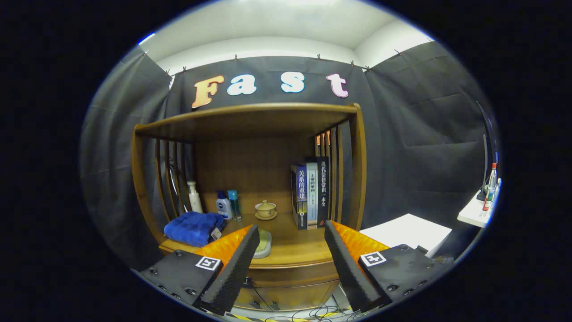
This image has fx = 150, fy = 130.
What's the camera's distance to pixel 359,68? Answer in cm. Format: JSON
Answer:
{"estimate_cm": 112}
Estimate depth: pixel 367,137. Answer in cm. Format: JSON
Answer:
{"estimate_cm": 109}
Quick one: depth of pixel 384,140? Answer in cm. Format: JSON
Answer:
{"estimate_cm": 109}
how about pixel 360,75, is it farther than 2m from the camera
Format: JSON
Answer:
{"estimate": false}
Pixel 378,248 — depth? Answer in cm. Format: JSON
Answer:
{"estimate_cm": 7}
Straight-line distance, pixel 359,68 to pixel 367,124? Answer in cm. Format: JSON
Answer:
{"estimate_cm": 83}
